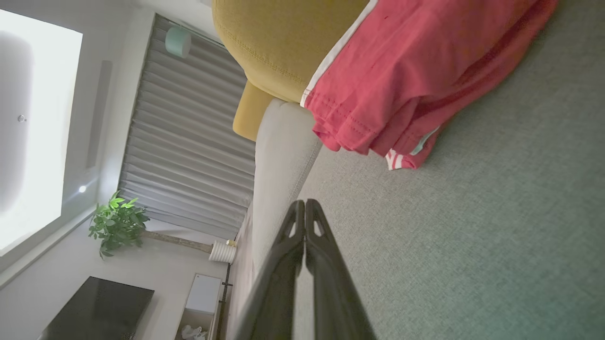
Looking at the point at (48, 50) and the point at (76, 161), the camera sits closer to the point at (48, 50).
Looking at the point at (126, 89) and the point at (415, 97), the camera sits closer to the point at (415, 97).
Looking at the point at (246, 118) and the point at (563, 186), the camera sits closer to the point at (563, 186).
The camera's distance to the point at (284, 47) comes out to 0.46 m.
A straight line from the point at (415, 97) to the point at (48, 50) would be 3.13 m long.
